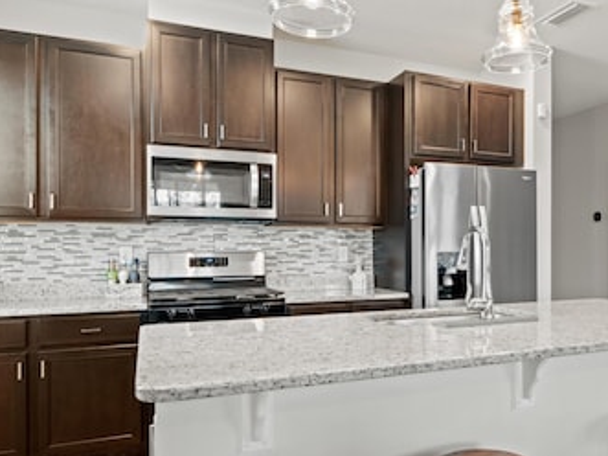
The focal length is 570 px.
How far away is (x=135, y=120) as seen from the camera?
3700mm

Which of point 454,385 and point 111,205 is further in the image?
point 111,205

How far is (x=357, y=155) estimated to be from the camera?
13.4 feet

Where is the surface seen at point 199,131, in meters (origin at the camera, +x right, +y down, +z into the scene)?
(-0.61, -0.58, 3.66)

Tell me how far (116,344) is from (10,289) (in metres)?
0.89

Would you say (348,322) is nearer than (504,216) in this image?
Yes

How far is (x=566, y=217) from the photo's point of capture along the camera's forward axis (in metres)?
6.03

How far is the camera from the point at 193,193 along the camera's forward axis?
368cm

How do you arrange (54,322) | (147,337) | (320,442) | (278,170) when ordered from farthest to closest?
1. (278,170)
2. (54,322)
3. (147,337)
4. (320,442)

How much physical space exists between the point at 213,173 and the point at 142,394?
2.57m

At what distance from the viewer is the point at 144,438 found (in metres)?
3.33

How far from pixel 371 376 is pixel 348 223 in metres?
2.72

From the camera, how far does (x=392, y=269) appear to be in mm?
4079

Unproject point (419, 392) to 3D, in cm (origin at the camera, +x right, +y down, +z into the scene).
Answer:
(37, 52, 173)

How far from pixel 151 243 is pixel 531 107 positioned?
2.88 metres

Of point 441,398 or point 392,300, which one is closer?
point 441,398

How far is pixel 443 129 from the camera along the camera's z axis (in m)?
3.97

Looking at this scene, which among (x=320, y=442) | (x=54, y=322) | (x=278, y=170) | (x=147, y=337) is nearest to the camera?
(x=320, y=442)

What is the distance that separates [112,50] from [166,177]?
81cm

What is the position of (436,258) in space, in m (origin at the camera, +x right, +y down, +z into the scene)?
(0.89, 0.20, 3.68)

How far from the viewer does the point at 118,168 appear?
3665 millimetres

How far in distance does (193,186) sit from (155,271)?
62 centimetres

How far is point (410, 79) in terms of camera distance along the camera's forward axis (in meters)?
3.94
